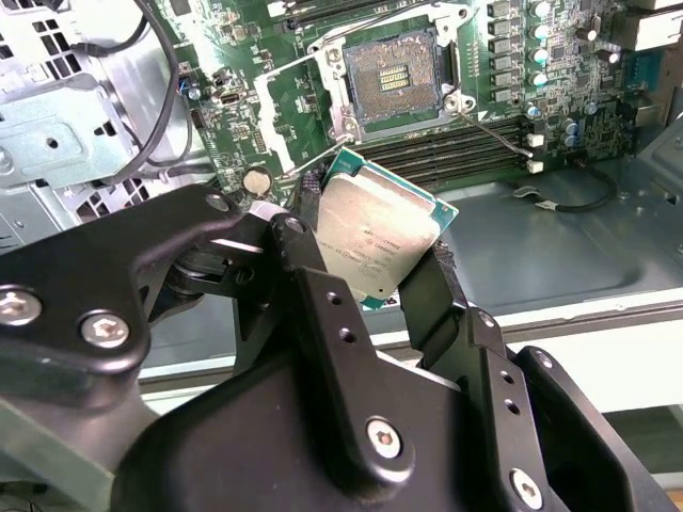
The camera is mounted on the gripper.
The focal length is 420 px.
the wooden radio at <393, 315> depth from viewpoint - can't see any wooden radio
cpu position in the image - <376, 237>
